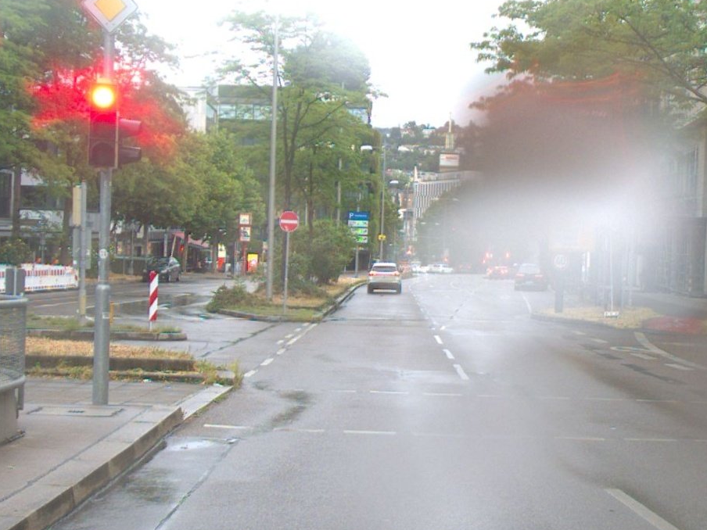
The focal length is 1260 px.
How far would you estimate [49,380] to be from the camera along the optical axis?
53.4 feet

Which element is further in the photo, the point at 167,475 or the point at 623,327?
the point at 623,327

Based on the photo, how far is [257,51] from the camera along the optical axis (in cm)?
4638

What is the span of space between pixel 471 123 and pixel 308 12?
8687 mm

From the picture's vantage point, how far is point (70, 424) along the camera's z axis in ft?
36.6

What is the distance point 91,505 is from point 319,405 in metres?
6.39

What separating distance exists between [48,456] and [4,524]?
7.27ft

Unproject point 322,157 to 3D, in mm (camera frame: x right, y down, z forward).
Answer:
(-1385, -4606, 56943)

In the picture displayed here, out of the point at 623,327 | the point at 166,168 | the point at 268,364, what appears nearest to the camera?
the point at 268,364

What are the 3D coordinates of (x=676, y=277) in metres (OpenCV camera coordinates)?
(18.89, 0.70, 73.16)

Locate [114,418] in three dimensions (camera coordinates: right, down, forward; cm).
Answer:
(-218, 134, 1166)

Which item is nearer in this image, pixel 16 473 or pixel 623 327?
pixel 16 473

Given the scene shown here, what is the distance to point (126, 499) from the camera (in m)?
8.81

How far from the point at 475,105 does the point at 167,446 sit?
36958 millimetres

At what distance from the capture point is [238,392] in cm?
1603

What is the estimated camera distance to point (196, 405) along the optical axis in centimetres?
1404

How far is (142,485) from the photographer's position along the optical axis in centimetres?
927

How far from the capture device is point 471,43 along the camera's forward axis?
4620 cm

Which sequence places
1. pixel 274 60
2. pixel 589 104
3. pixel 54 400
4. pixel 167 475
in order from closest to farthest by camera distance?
pixel 167 475
pixel 54 400
pixel 589 104
pixel 274 60

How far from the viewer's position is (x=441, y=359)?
75.6 ft

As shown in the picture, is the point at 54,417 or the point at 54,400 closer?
the point at 54,417

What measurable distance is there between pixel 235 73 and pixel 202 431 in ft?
125

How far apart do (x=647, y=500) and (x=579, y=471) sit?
1272 mm
